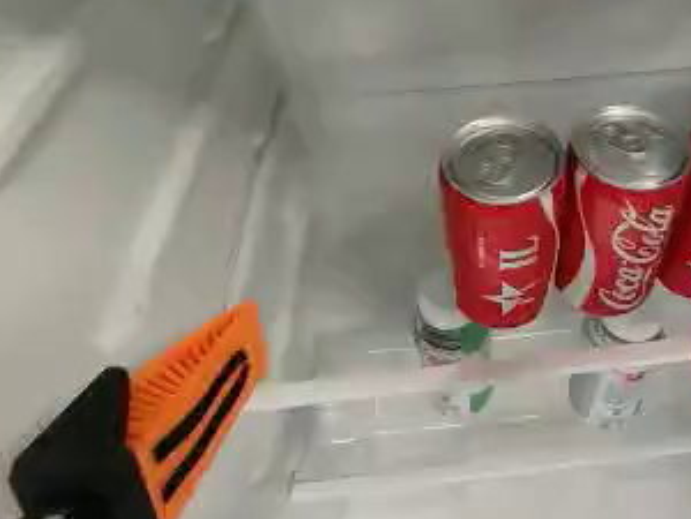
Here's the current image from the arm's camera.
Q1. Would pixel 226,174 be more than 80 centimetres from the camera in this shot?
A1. No

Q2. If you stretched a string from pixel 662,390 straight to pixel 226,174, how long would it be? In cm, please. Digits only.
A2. 34.8

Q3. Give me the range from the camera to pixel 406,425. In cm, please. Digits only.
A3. 46.0

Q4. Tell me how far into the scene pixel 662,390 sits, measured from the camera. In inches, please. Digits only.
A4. 15.5

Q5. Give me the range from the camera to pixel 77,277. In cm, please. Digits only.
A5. 22.5

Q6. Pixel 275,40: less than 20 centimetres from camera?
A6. No

